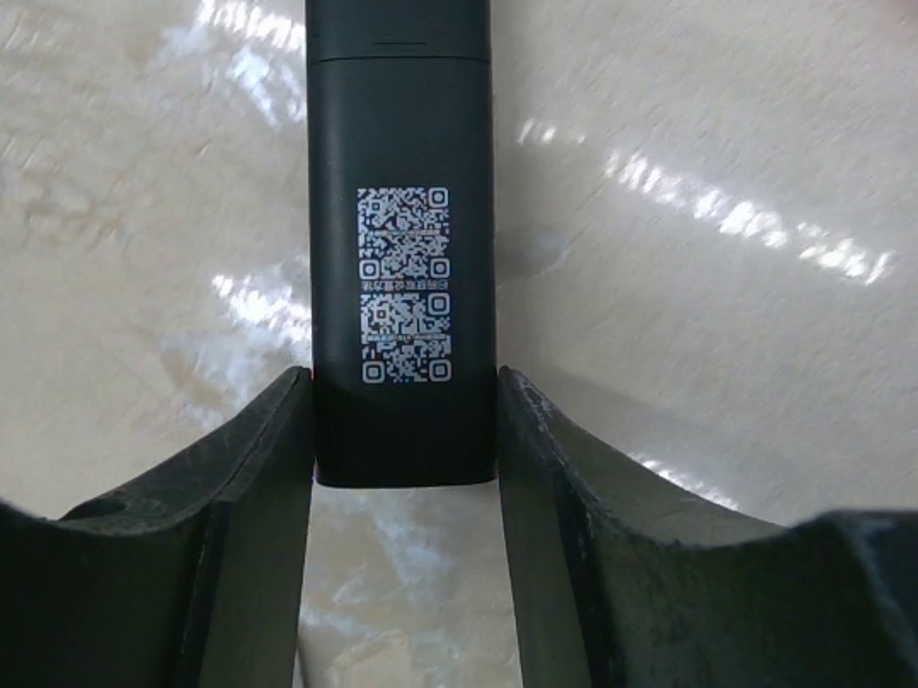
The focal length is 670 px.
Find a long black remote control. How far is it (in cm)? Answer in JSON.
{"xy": [397, 142], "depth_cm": 13.5}
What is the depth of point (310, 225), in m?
0.141
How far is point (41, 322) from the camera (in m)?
0.195
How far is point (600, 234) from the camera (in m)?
0.163
